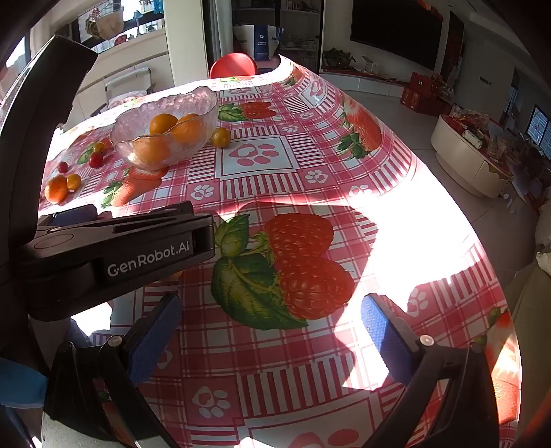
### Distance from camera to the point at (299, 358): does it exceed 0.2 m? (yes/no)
No

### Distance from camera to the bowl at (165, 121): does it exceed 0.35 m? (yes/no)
No

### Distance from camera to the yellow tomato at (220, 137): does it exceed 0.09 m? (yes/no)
Yes

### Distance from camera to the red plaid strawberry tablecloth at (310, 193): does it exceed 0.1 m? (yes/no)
Yes

